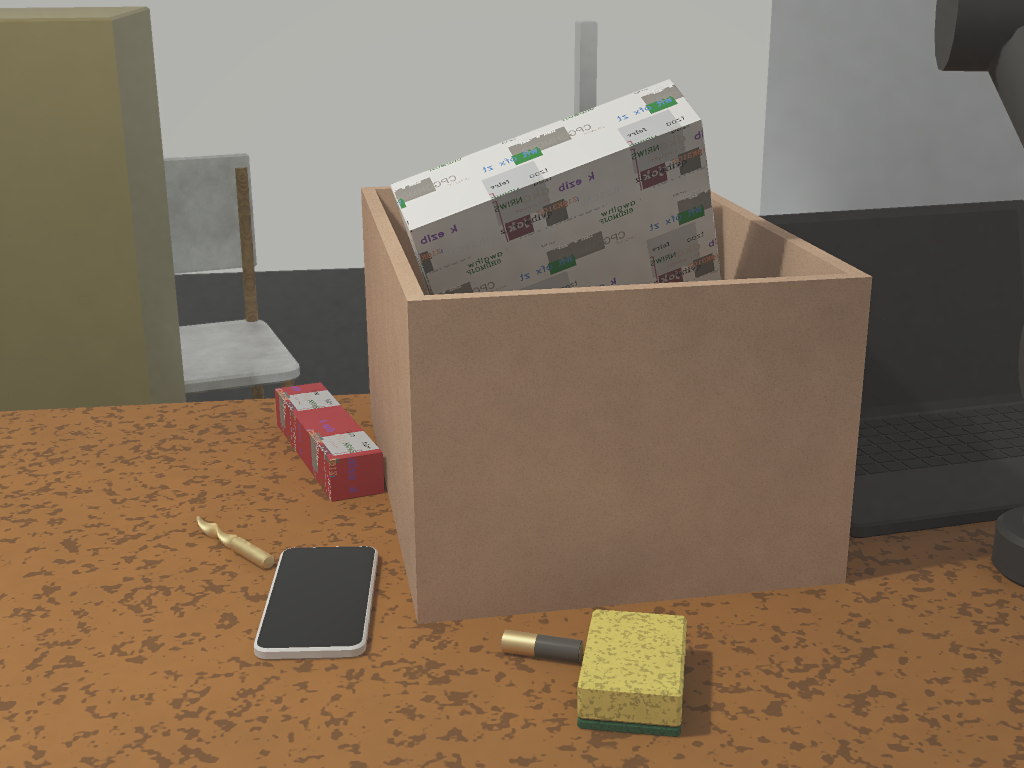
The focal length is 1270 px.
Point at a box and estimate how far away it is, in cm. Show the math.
Pixel: (329, 442)
Endpoints: (303, 459), (355, 422)
Apparent span = √((355 − 303)² + (459 − 422)²) = 64 px
True span ≈ 5.4 cm
Depth = focal length × true span ÷ apparent span = 1270 × 5.4 ÷ 64 = 107.2 cm
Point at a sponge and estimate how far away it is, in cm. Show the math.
Pixel: (633, 673)
Endpoints: (581, 669), (683, 676)
Apparent span = √((683 − 581)² + (676 − 669)²) = 102 px
True span ≈ 5.8 cm
Depth = focal length × true span ÷ apparent span = 1270 × 5.8 ÷ 102 = 72.2 cm
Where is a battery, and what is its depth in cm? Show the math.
Pixel: (542, 646)
Endpoints: (501, 640), (582, 652)
Apparent span = √((582 − 501)² + (652 − 640)²) = 82 px
True span ≈ 5.2 cm
Depth = focal length × true span ÷ apparent span = 1270 × 5.2 ÷ 82 = 80.5 cm
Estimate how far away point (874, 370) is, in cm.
117.2
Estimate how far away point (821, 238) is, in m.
1.158
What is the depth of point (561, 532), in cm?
83.7
